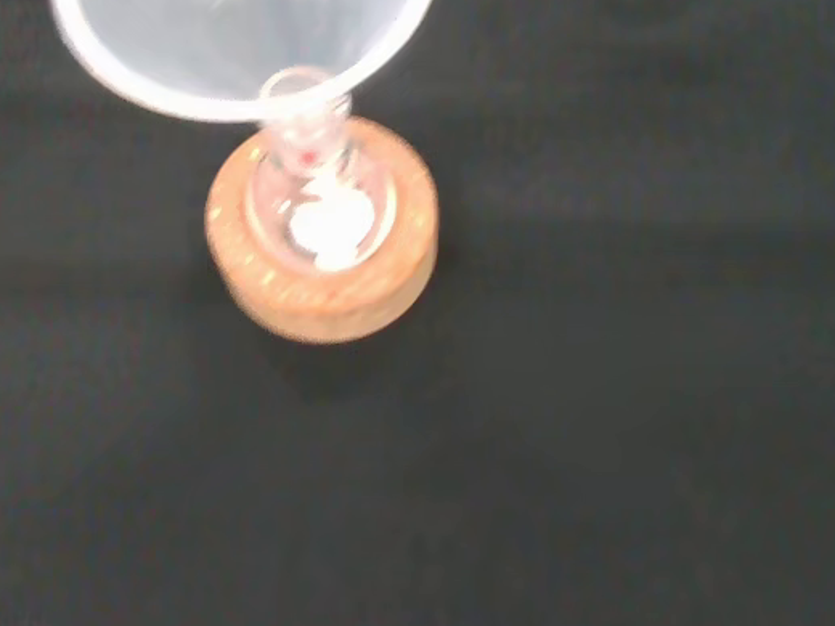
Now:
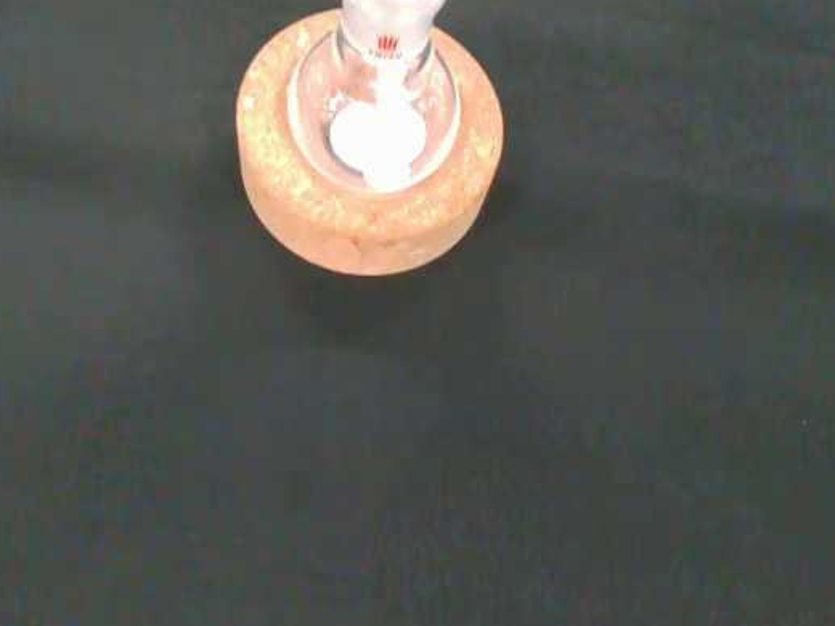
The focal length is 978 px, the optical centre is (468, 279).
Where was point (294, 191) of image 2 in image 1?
[263, 282]
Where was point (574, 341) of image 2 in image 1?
[525, 371]
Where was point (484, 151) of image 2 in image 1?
[420, 222]
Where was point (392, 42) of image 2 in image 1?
[311, 156]
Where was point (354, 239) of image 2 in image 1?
[319, 314]
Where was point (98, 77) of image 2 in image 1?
[97, 208]
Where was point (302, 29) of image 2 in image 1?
[253, 144]
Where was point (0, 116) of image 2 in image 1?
[21, 254]
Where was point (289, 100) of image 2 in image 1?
[248, 207]
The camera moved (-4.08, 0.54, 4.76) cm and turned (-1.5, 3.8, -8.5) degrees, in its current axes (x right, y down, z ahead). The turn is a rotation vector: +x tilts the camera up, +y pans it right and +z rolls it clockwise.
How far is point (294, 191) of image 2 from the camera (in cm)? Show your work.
Match in image 1: (263, 282)
Lens distortion: small
With the camera's turn undone = (263, 282) rotated by (1.5, -3.8, 8.5) degrees = (198, 221)
Parallax in x = 198 - 294 = -96 px
Pixels from centre = 198 - 468 = -270 px
Depth = (focal length * move right - pixels from centre * move ahead) / parallax = (978 * (-4.08) - (-270) * 4.76) / (-96) = (-3990.24 - (-1285.2)) / (-96) = -2705.04 / (-96) = 28.2 cm
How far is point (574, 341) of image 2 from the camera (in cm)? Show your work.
Match in image 1: (525, 371)
Lens distortion: small
With the camera's turn undone = (525, 371) rotated by (1.5, -3.8, 8.5) degrees = (448, 348)
Parallax in x = 448 - 574 = -126 px
Pixels from centre = 448 - 468 = -20 px
Depth = (focal length * move right - pixels from centre * move ahead) / parallax = (978 * (-4.08) - (-20) * 4.76) / (-126) = (-3990.24 - (-95.2)) / (-126) = -3895.04 / (-126) = 30.9 cm
